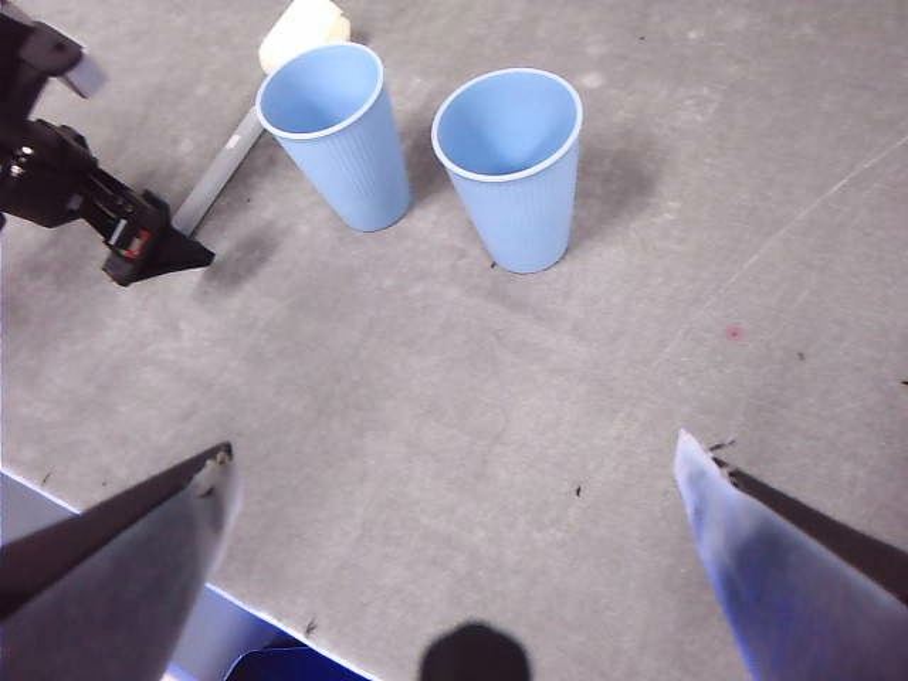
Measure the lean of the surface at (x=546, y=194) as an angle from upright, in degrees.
5
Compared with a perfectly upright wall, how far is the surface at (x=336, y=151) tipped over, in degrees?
4
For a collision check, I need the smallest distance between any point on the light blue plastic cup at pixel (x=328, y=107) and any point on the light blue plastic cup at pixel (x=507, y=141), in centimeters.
4.1
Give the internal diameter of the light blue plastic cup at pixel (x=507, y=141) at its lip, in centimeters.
7.5
